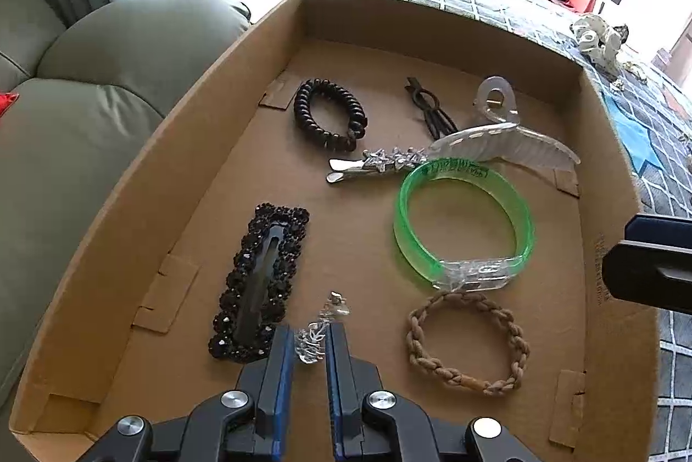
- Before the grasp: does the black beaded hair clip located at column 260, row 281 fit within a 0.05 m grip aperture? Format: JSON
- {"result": true}
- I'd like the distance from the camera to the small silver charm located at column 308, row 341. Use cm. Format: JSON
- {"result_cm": 13.7}
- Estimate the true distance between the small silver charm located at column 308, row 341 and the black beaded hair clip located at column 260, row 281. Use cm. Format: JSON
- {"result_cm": 3.4}
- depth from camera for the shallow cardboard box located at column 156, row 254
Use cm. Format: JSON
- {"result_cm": 15.1}
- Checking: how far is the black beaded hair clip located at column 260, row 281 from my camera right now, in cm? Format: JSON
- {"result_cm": 14.8}
